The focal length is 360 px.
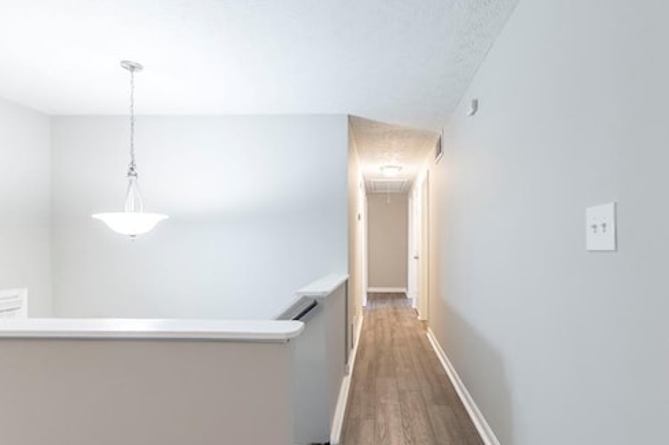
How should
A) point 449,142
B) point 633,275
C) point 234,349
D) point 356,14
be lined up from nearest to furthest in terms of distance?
point 633,275
point 234,349
point 356,14
point 449,142

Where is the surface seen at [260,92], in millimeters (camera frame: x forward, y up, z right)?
(2979, 1010, -567)

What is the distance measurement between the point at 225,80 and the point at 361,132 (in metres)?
1.58

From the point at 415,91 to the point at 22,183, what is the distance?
3451 millimetres

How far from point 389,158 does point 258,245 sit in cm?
238

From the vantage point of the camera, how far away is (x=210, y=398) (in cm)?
120

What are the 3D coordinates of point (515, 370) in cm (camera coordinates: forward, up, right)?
(162, -71, 88)

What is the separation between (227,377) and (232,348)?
0.10 metres

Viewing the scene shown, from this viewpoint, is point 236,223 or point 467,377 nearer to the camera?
point 467,377

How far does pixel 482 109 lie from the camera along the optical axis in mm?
2246

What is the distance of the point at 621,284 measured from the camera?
900 mm

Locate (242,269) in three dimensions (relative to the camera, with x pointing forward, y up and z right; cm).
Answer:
(345, -46, -85)

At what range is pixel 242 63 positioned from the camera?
250 centimetres

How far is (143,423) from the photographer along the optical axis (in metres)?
1.23

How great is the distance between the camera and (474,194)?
2.38 meters

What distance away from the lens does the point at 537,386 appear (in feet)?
4.54

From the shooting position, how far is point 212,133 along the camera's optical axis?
3562 millimetres

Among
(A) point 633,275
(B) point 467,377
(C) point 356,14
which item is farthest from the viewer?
(B) point 467,377

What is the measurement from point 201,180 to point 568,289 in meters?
3.19

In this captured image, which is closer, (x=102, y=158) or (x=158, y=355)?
(x=158, y=355)

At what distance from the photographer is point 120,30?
7.18 feet

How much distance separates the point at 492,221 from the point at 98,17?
7.77 feet

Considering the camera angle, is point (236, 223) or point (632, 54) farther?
point (236, 223)
